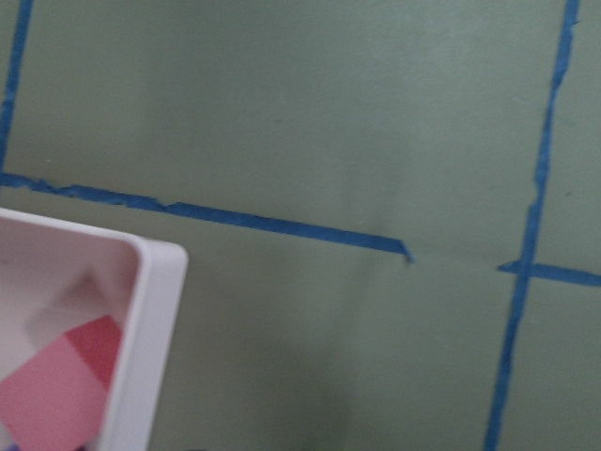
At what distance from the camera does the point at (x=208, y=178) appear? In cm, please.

32.3 cm

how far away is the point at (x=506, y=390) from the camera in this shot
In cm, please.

31.3 cm

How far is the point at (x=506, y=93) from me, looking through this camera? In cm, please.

31.6 cm

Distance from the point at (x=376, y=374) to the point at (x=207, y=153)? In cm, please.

20.5 cm

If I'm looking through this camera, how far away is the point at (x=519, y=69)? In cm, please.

31.6 cm

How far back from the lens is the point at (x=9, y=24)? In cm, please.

33.0 cm

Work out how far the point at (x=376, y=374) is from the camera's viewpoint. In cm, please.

31.7 cm

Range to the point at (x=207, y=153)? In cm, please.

32.3 cm

